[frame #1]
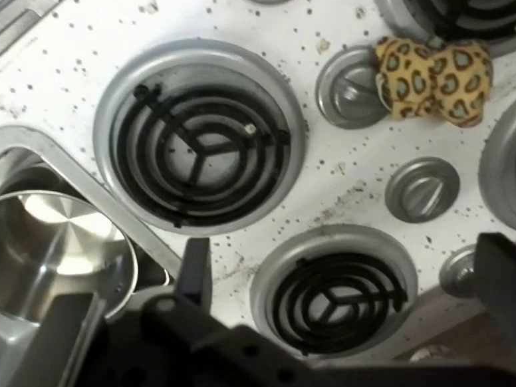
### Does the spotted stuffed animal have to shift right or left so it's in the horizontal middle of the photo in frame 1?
left

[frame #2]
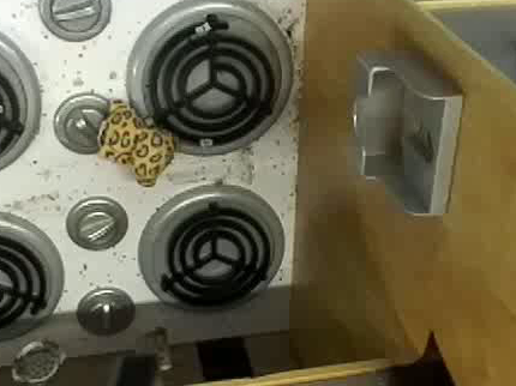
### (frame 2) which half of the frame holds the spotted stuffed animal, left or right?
left

